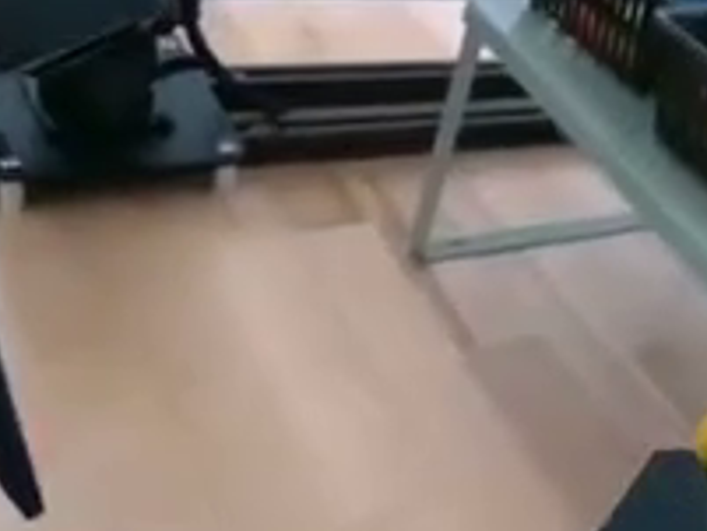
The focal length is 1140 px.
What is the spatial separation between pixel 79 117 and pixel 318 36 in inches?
8.36

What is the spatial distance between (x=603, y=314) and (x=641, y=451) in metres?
0.103

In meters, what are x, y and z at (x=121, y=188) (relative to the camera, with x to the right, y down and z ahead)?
(-0.115, -0.039, 0.635)

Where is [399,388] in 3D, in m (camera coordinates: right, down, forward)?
(0.023, 0.059, 0.551)

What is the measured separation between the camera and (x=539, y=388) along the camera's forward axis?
0.565 metres

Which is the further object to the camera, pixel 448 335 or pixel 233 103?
pixel 233 103

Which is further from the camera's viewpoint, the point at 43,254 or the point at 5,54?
the point at 43,254

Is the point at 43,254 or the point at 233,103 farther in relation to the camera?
the point at 233,103

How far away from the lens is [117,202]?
24.67 inches

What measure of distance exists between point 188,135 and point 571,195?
0.229 meters

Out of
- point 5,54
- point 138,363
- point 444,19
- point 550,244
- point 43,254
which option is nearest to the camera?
point 5,54

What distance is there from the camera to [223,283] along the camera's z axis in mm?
590

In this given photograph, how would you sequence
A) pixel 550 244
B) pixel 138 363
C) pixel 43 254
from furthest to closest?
pixel 550 244
pixel 43 254
pixel 138 363

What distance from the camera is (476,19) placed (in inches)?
21.18

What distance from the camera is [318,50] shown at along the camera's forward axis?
77.3 centimetres

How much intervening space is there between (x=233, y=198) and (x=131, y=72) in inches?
3.24

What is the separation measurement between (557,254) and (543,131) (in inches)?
4.95

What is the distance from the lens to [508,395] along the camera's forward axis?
1.827ft

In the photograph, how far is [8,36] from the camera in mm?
228

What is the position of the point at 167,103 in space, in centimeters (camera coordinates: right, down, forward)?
(-9.7, -8.8, 66.7)

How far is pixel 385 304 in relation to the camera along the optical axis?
0.595 m

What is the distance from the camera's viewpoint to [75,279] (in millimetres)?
574
